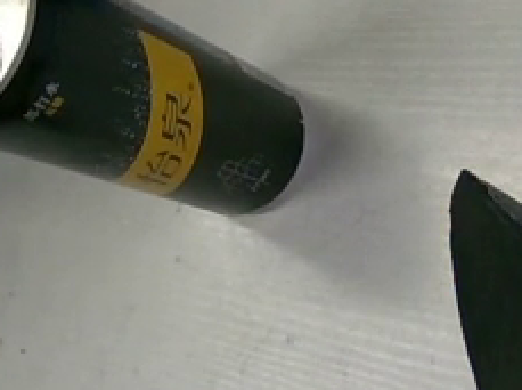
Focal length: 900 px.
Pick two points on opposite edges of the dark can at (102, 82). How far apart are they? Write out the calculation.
Actual size ≈ 5.0 cm
Endpoints: (73, 166), (131, 3)
Size in the image = sqrt((131 - 73)^2 + (166 - 3)^2) = 173 px
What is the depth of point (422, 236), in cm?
30.8
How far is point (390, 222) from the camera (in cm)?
31.6
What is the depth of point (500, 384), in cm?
11.9
